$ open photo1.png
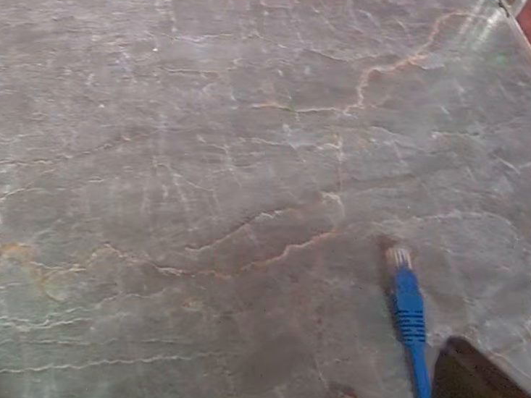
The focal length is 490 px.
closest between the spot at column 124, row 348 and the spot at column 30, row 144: The spot at column 124, row 348.
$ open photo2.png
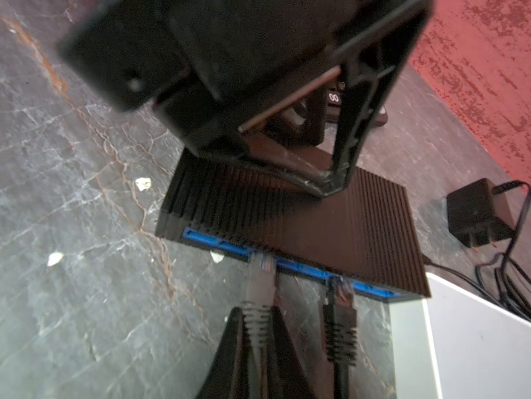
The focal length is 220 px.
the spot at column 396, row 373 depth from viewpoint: 12.5 centimeters.
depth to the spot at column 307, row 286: 12.5 centimeters.
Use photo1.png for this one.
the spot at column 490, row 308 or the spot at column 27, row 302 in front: The spot at column 27, row 302.
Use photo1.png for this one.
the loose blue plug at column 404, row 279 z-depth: 27.4 centimeters.
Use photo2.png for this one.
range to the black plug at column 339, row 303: 10.8 centimeters.
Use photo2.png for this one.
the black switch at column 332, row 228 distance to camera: 11.4 centimeters.
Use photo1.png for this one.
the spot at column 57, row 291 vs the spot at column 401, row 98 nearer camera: The spot at column 57, row 291.
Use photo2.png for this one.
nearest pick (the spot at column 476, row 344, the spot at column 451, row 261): The spot at column 476, row 344.
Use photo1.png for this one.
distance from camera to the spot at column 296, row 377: 25.4 centimeters.
